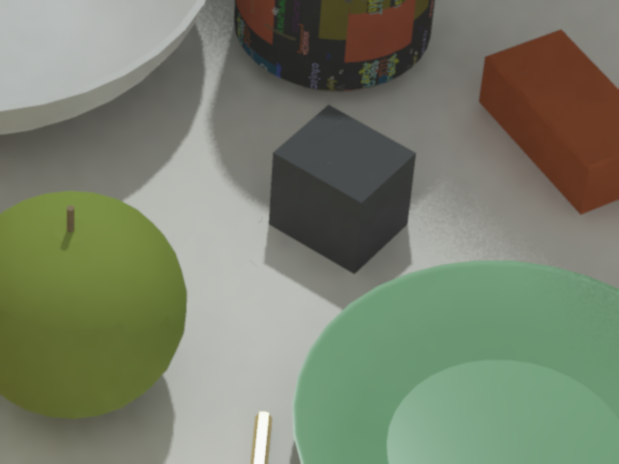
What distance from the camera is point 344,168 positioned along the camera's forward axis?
2.984ft

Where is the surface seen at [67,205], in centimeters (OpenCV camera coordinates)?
(-8.0, -0.9, 84.2)

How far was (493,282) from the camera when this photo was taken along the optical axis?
0.901m

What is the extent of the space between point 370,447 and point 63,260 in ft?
0.404

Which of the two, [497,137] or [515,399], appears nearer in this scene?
[515,399]

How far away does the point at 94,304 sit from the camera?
821 mm

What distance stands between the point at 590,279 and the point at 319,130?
0.112 metres

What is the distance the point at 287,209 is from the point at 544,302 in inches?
3.94

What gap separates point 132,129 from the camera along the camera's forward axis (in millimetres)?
971

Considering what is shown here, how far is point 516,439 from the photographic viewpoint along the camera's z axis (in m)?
0.869

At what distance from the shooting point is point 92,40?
0.998 m

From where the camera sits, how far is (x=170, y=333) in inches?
33.16

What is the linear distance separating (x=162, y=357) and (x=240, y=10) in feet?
0.640

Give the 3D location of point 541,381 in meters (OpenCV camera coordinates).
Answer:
(0.081, 0.052, 0.888)

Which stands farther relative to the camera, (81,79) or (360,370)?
(81,79)

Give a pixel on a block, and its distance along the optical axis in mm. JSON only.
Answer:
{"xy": [558, 115], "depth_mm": 952}

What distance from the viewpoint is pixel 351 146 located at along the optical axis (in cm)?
91.8
